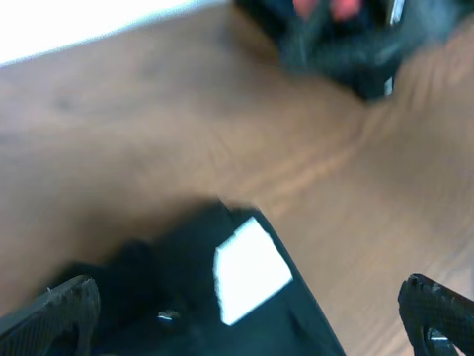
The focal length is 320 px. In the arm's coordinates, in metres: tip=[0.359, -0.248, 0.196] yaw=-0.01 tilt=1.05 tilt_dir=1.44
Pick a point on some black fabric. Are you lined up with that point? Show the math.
Black fabric: at (155, 280)
Spot straight below the gripper: (208, 343)
Gap right in the picture ≈ -0.039 m
Gap up in the picture ≈ 0.037 m
Picture right, in the arm's axes = (cos(yaw), sin(yaw)) = (cos(-0.01), sin(-0.01)) = (1.000, -0.010)
Picture up, in the arm's axes = (-sin(yaw), cos(yaw)) = (0.010, 1.000)
Move = gap right × picture right + gap up × picture up = -0.039 × (1.000, -0.010) + 0.037 × (0.010, 1.000) = (-0.039, 0.037) m
Goal = tip + move = (0.359, -0.248) + (-0.039, 0.037) = (0.320, -0.211) m
Distance to move = √((-0.039)² + 0.037²) = 0.054 m
Lined up (within 0.02 m)? 0.054 ≥ 0.02, so no
